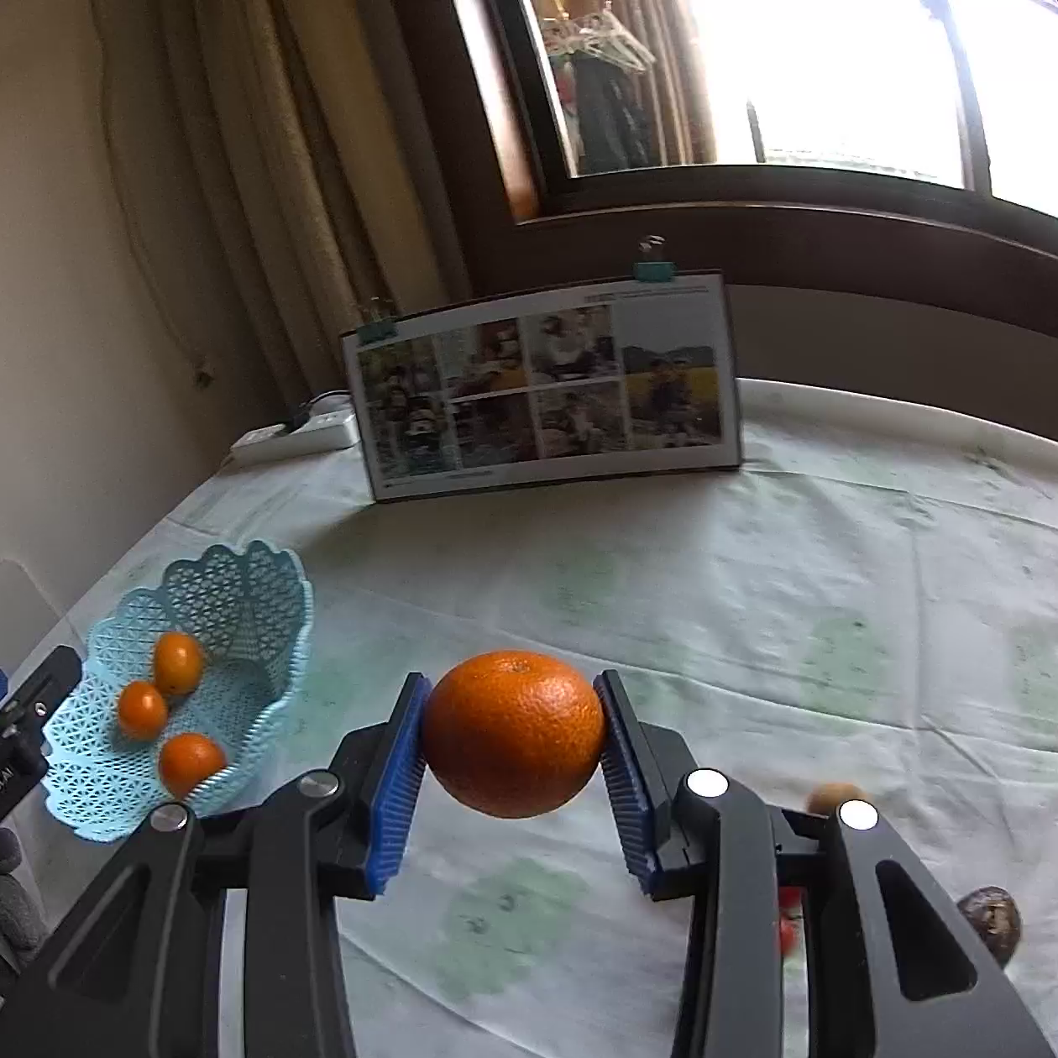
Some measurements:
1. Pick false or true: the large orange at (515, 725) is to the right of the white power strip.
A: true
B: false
A
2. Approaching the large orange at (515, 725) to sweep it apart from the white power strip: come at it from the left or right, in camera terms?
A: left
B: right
A
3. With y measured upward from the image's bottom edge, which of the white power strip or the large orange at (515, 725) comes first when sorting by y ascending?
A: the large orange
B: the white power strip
A
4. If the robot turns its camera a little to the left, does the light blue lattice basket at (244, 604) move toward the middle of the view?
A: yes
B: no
A
